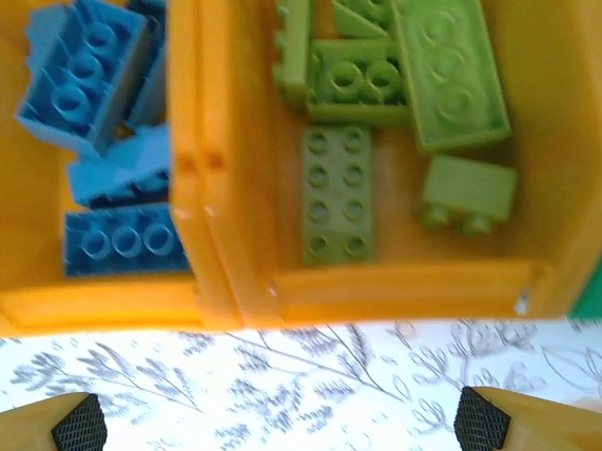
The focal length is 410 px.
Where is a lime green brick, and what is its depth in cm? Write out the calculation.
Position in the image: (453, 90)
Endpoints: (405, 79), (493, 60)
Apparent size = √((493 − 405)² + (79 − 60)²) = 90 px
Physical size ≈ 3.2 cm
Depth = focal length × physical size ÷ apparent size = 410 × 3.2 ÷ 90 = 14.6 cm
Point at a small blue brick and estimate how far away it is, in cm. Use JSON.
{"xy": [122, 239], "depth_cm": 19.0}
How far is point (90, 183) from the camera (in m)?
0.185
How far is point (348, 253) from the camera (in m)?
0.175
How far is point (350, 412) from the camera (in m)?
0.187
